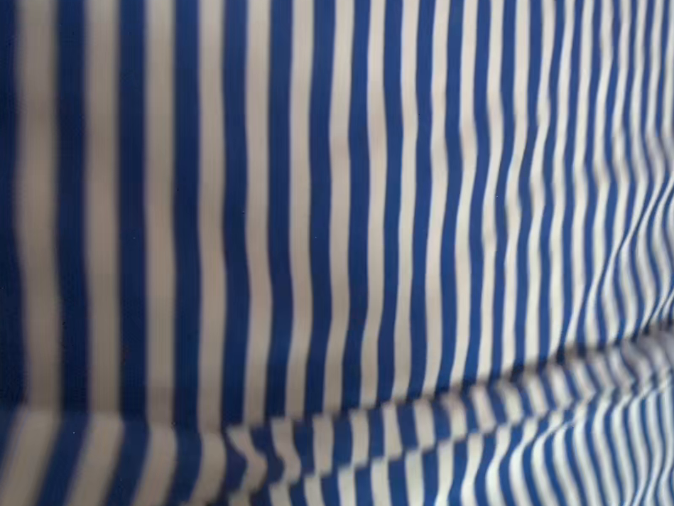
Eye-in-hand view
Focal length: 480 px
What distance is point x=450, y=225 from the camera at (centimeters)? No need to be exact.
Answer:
13 centimeters
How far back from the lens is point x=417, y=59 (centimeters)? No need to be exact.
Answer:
13 centimeters
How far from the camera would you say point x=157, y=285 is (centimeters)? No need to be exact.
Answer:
11 centimeters
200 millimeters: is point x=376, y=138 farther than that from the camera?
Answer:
No
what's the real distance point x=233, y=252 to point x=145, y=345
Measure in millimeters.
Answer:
26 millimeters
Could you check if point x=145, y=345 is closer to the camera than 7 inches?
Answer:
Yes
